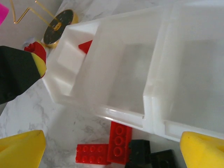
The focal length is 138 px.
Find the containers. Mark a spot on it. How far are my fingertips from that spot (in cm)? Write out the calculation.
Where the fingertips would meet: pixel (112, 138), depth ≈ 9.3 cm
Containers: pixel (154, 116), depth ≈ 17.1 cm
Ahead = object depth − fingertip depth = 17.1 − 9.3 = 7.8 cm
Right of the fingertips ≈ 5.2 cm
Down from the fingertips ≈ 0.2 cm
Distance = √(ahead² + right² + down²) = √(7.8² + 5.2² + 0.2²) = 9.4 cm
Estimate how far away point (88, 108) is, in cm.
25.1
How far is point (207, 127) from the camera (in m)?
0.184
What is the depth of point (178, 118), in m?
0.205
